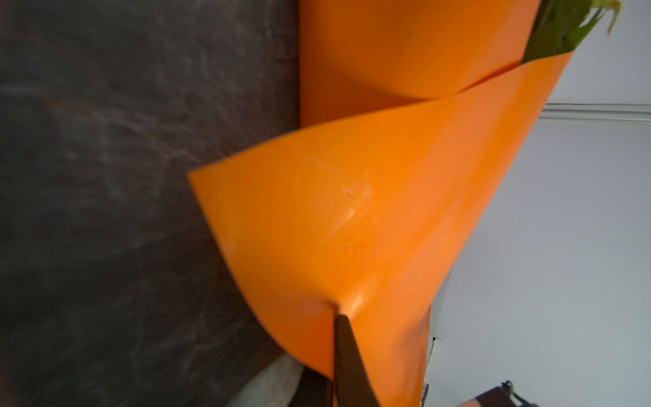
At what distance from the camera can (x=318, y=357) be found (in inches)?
2.74

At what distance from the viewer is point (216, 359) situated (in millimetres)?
64

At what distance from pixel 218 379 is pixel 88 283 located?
45mm

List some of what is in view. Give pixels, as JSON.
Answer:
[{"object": "paper", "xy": [351, 211]}]

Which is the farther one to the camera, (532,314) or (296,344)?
(532,314)

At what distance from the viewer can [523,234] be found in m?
0.659

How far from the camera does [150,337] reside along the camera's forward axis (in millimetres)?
48

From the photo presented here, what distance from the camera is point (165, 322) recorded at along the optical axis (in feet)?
0.165

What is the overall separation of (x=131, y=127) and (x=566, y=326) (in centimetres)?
93.7

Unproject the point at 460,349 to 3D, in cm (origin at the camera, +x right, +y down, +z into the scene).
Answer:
(43.1, 45.5, 74.6)

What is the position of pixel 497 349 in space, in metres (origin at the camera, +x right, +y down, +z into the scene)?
(0.511, 0.422, 0.692)

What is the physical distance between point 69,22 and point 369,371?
152 millimetres

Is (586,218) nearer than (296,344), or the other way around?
(296,344)

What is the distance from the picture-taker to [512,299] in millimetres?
672

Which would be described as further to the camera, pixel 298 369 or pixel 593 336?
pixel 593 336

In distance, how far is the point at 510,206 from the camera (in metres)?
0.675

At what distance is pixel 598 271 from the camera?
57.6cm

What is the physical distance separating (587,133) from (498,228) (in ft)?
0.992
